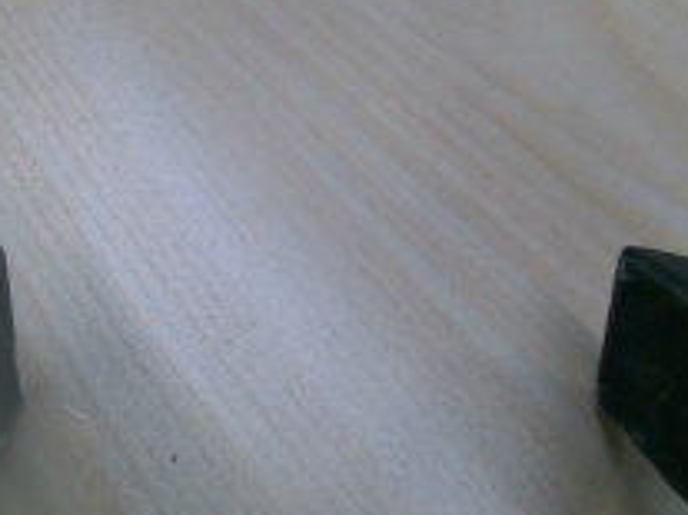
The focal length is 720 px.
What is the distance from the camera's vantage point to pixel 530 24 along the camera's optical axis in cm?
14.0

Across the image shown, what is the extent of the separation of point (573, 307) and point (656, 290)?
2.9 centimetres

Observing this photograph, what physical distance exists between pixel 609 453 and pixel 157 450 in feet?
0.20

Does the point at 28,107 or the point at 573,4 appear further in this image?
the point at 573,4

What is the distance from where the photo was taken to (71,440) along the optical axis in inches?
3.79

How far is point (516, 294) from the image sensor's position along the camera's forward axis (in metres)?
0.11

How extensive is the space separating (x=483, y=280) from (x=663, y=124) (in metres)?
0.05

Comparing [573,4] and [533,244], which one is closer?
[533,244]

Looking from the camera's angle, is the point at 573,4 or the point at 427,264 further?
the point at 573,4

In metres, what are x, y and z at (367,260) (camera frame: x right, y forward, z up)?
(0.003, 0.114, 0.000)

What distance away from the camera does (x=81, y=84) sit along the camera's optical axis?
123mm

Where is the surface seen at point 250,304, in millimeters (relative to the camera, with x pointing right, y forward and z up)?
(-14, 108, -7)

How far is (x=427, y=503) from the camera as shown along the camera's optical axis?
0.10 m

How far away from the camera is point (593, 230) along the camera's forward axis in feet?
0.40

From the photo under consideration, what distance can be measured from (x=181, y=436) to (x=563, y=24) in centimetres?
10.3

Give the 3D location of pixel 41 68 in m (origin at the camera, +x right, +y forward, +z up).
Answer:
(-0.055, 0.124, 0.034)

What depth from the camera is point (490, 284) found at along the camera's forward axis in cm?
11.4

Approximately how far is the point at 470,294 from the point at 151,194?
5.3cm

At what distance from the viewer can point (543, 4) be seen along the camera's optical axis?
143mm

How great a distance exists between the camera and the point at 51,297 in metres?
0.10

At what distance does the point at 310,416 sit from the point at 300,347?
0.01 meters
